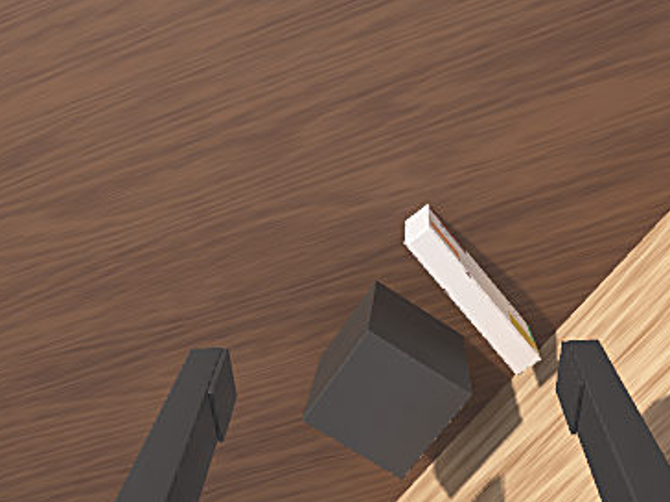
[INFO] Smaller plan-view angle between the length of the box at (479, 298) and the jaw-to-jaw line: 52°
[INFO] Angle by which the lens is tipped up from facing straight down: 22°
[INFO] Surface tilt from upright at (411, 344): 1°
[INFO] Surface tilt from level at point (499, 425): 90°
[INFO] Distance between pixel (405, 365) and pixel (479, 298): 34 mm
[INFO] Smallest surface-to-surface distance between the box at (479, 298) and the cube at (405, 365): 12 mm
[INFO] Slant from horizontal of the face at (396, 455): 0°
